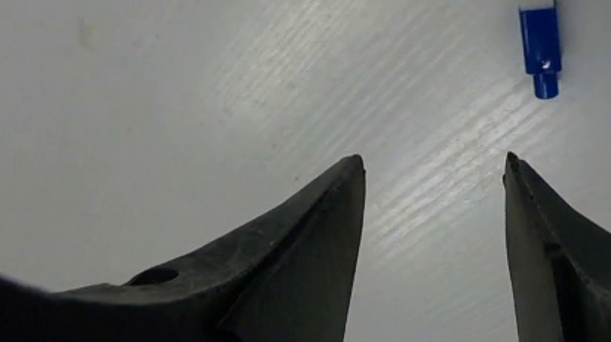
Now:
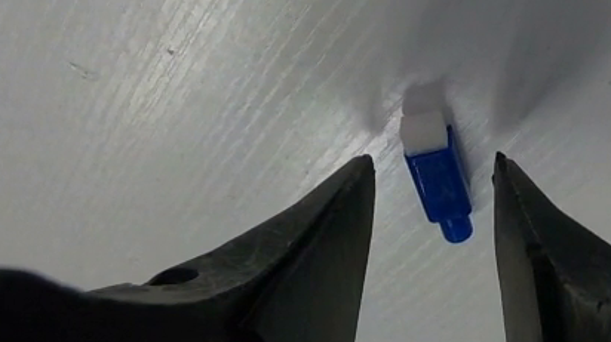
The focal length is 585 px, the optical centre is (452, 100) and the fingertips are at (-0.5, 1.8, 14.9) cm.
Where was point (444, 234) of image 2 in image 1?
[534, 90]
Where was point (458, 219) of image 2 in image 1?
[549, 75]
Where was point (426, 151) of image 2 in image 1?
[535, 9]
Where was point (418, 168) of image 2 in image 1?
[527, 21]
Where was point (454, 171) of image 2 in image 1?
[555, 31]
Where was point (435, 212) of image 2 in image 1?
[532, 65]
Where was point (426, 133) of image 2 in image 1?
out of view
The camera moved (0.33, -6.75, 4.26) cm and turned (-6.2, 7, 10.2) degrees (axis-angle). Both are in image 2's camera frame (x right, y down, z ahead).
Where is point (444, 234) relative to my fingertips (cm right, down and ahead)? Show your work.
In image 1: (534, 90)
Lens distortion: small
With the camera's turn undone = (534, 90) rotated by (6.2, -7, -10.2) degrees = (454, 19)
Parallax in y = 19 − 234 = -215 px
Pixels from centre = 19 − 100 = -81 px
Depth = (focal length × move down − pixels from centre × move ahead) ÷ parallax = (585 × (-6.75) − (-81) × 4.26) ÷ (-215) = (-3948.75 − (-345.06)) ÷ (-215) = -3603.69 ÷ (-215) = 16.8 cm
Right of the camera = (x − centre x) × depth ÷ focal length = (444 − 452) × 16.8 ÷ 585 = -0.2 cm
Down from the camera = (y − centre y) × depth ÷ focal length = (234 − 100) × 16.8 ÷ 585 = 3.8 cm
From the fingertips = (right, down, depth) − fingertips = (-0.2, 3.8, 16.8) − (-0.5, 1.8, 14.9) = (0.3, 2.0, 1.9) cm
Would the fingertips close on that exact spot? no
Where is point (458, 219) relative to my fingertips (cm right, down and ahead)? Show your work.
In image 1: (549, 75)
Lens distortion: small
With the camera's turn undone = (549, 75) rotated by (6.2, -7, -10.2) degrees = (466, 1)
Parallax in y = 1 − 219 = -218 px
Pixels from centre = 1 − 100 = -99 px
Depth = (focal length × move down − pixels from centre × move ahead) ÷ parallax = (585 × (-6.75) − (-99) × 4.26) ÷ (-218) = (-3948.75 − (-421.74)) ÷ (-218) = -3527.01 ÷ (-218) = 16.2 cm
Right of the camera = (x − centre x) × depth ÷ focal length = (458 − 452) × 16.2 ÷ 585 = 0.2 cm
Down from the camera = (y − centre y) × depth ÷ focal length = (219 − 100) × 16.2 ÷ 585 = 3.3 cm
From the fingertips = (right, down, depth) − fingertips = (0.2, 3.3, 16.2) − (-0.5, 1.8, 14.9) = (0.7, 1.5, 1.3) cm
Would the fingertips close on that exact spot? no
